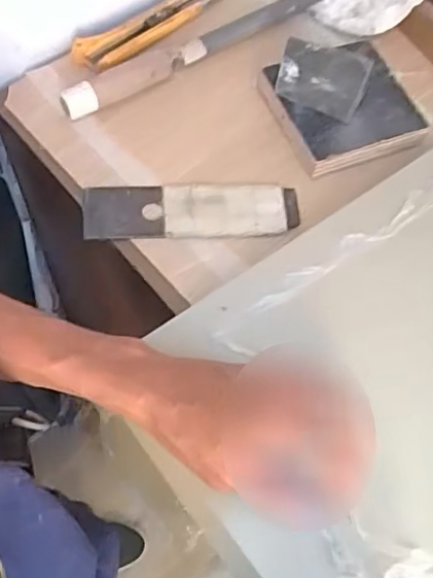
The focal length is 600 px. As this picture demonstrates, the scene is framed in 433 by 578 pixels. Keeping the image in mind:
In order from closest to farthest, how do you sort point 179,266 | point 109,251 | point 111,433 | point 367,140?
point 179,266 < point 367,140 < point 109,251 < point 111,433

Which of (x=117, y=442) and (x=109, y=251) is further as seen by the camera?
(x=117, y=442)

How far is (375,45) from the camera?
63.1cm

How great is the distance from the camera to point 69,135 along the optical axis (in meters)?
0.56

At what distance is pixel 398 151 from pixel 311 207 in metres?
0.10

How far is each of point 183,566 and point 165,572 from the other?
44mm

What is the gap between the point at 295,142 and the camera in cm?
56.0

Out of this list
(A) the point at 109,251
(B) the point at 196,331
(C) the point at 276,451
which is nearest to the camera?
(C) the point at 276,451

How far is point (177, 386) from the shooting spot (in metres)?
0.37

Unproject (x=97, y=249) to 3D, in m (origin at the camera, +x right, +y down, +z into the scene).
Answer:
(-0.145, -0.047, 0.721)

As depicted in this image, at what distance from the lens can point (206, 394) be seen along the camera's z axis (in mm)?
364

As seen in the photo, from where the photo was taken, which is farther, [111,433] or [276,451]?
[111,433]

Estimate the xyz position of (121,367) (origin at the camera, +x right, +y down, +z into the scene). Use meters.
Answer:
(-0.060, 0.050, 0.373)

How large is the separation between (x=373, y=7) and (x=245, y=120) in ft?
0.62

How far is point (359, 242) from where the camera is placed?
488mm

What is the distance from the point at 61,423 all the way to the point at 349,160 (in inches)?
41.43

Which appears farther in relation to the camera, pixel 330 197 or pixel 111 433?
pixel 111 433

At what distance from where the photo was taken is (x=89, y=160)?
552mm

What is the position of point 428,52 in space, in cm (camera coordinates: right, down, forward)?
(20.7, -23.2, 61.2)

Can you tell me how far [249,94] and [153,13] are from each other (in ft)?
0.43

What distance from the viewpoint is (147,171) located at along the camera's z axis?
541 millimetres

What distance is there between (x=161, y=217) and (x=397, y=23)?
0.32m

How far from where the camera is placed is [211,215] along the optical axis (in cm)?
51.8
